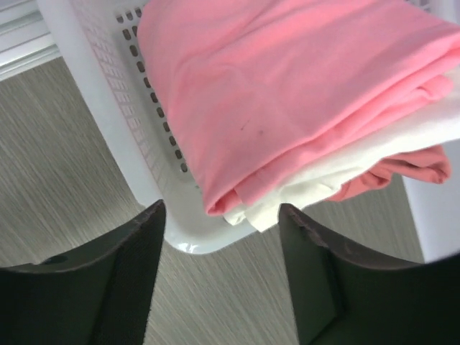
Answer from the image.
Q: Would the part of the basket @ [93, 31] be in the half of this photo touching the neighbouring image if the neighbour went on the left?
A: yes
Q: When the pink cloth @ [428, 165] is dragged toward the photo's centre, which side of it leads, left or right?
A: left
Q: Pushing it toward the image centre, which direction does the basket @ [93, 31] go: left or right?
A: right
